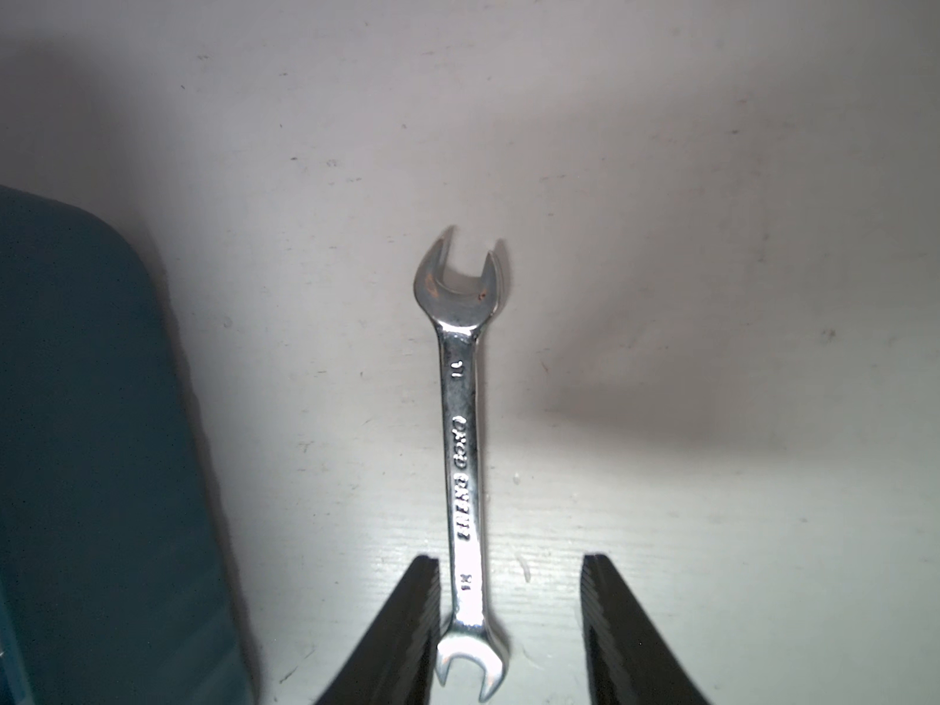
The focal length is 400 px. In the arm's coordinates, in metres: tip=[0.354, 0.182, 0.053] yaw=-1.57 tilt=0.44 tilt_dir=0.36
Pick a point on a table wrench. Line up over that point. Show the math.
Table wrench: at (463, 440)
Spot straight below the gripper: (524, 502)
Gap right in the picture ≈ -0.020 m
Gap up in the picture ≈ 0.020 m
Picture right, in the arm's axes = (cos(yaw), sin(yaw)) = (cos(-1.57), sin(-1.57)) = (0.001, -1.000)
Picture up, in the arm's axes = (-sin(yaw), cos(yaw)) = (1.000, 0.001)
Move = gap right × picture right + gap up × picture up = -0.020 × (0.001, -1.000) + 0.020 × (1.000, 0.001) = (0.020, 0.020) m
Target = tip + move = (0.354, 0.182) + (0.020, 0.020) = (0.374, 0.202) m
Length of the move = √(0.020² + 0.020²) = 0.028 m
Lined up before the move (within 0.02 m)? 0.028 ≥ 0.02, so no
